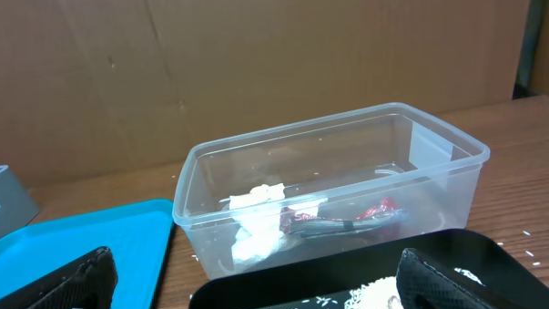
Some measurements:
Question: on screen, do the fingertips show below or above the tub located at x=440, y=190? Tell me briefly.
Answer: The fingertips appear below the tub located at x=440, y=190 in the photo.

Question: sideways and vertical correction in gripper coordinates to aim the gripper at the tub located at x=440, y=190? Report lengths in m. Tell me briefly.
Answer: It's 0.18 metres to the right and 0.08 metres down.

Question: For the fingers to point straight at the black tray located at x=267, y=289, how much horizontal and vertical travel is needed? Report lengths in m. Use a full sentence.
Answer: Move the gripper 0.01 metres to the right and 0.16 metres down.

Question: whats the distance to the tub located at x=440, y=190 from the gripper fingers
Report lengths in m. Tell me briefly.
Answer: 0.26 metres in a straight line.

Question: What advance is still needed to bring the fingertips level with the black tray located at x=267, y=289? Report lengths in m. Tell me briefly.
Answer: Roughly 0.13 metres ahead of the tips.

